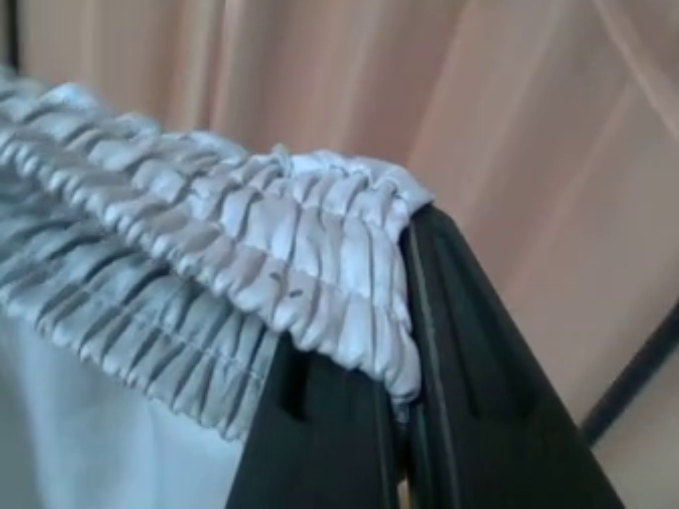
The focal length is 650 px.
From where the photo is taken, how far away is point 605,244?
2.458ft

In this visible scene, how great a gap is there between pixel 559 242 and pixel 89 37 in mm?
645

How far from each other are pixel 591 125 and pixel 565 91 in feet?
0.15

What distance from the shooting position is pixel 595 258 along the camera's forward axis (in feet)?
2.50

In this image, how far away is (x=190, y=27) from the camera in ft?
2.64

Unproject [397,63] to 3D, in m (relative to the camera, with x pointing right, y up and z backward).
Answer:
(0.064, 0.209, -0.709)

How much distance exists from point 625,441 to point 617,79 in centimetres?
52.2

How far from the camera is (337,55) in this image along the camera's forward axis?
752mm

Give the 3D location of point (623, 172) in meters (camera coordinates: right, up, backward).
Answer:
(0.303, 0.088, -0.693)

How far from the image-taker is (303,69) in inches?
30.75

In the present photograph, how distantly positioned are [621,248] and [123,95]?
660 mm

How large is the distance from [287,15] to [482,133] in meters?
0.26

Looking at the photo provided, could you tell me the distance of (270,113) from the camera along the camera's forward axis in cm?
81.7

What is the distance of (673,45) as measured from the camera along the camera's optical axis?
24.07 inches

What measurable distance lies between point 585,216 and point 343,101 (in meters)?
0.31

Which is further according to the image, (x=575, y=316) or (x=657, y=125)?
(x=575, y=316)

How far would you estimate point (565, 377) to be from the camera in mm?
878

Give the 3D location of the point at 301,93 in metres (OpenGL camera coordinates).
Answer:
(-0.047, 0.198, -0.800)

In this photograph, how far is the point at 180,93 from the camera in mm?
861
